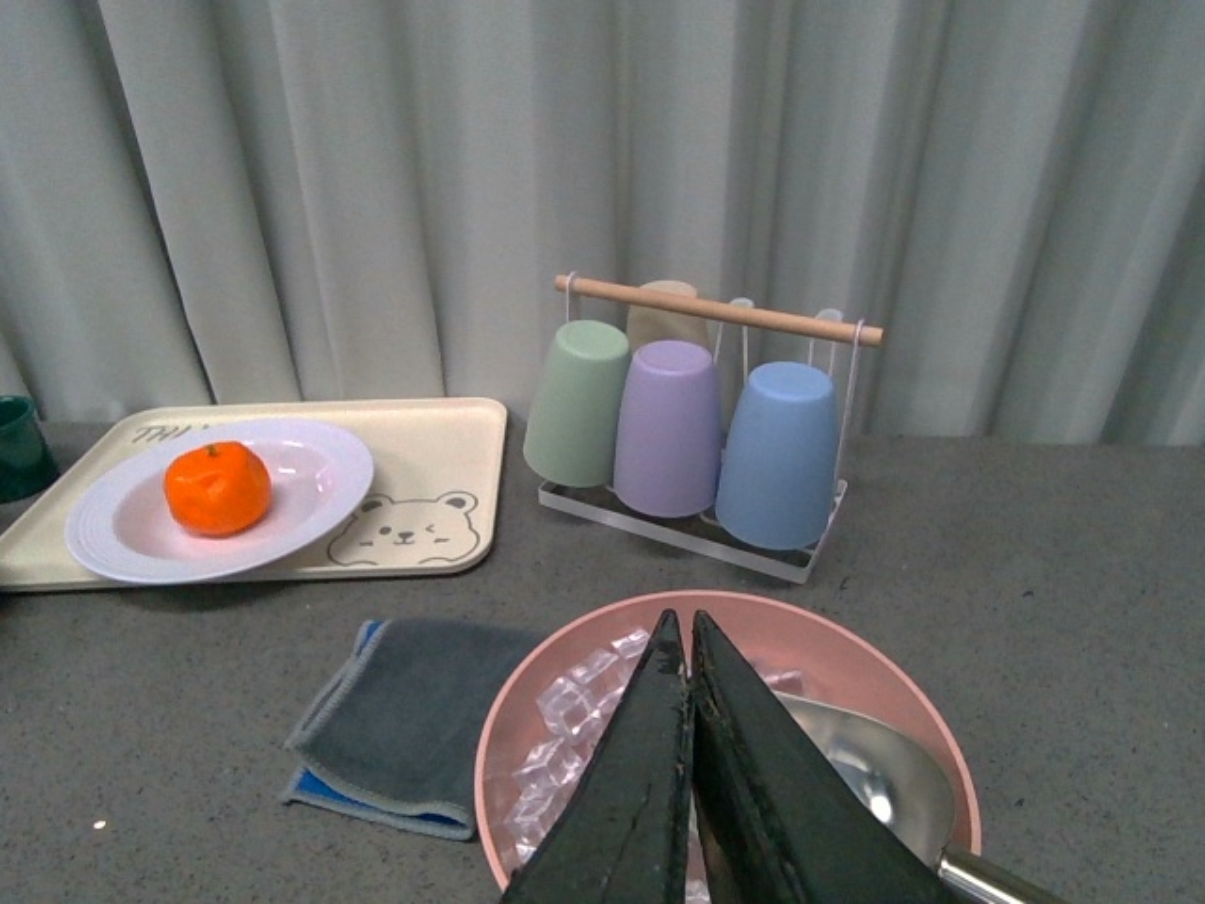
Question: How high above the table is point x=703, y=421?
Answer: Approx. 128 mm.

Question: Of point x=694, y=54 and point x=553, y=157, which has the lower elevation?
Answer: Point x=553, y=157.

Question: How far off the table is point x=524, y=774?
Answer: Approx. 70 mm.

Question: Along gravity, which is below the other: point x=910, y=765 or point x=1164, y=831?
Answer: Point x=1164, y=831.

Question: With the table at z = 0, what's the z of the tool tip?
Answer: Approx. 290 mm.

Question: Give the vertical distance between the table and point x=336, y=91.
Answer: Approx. 314 mm.

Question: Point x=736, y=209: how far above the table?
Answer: Approx. 216 mm.

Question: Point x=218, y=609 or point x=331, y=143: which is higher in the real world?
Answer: Point x=331, y=143.

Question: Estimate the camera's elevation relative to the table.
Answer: Approx. 361 mm.

